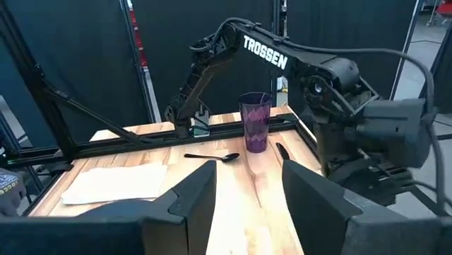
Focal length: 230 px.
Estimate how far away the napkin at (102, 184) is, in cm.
61.7
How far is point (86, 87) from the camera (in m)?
1.38
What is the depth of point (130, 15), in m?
1.25
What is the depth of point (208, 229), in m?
0.09
